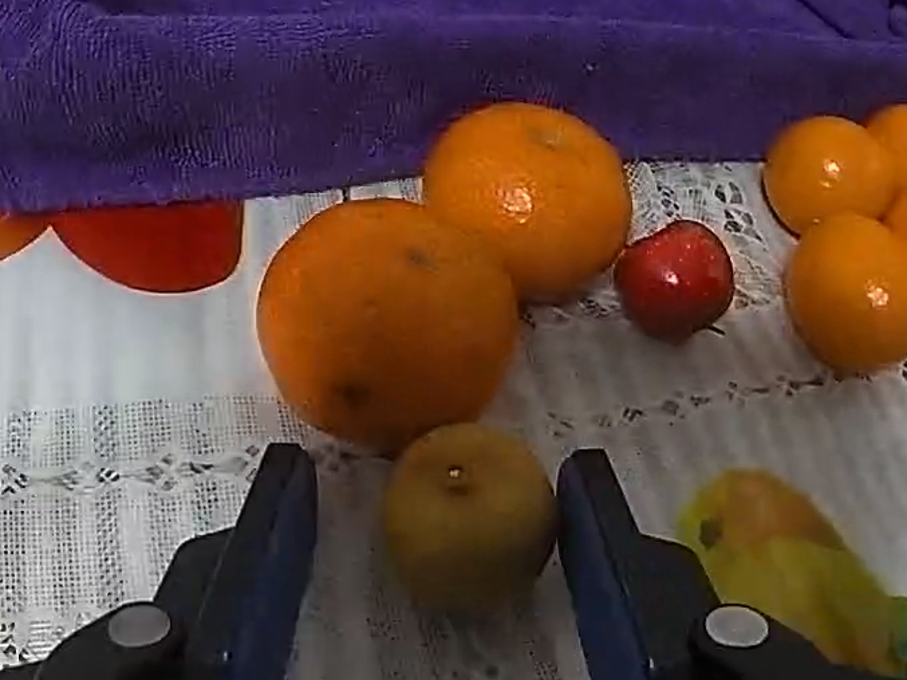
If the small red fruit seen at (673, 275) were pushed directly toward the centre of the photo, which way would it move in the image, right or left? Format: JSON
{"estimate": "left"}
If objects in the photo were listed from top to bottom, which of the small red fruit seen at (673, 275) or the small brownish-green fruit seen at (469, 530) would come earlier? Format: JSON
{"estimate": "the small red fruit"}
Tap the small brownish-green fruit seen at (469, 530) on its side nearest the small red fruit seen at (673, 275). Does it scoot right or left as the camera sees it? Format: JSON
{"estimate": "left"}
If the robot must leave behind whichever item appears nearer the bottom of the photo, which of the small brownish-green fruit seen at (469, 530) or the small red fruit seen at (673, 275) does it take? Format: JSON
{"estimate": "the small red fruit"}
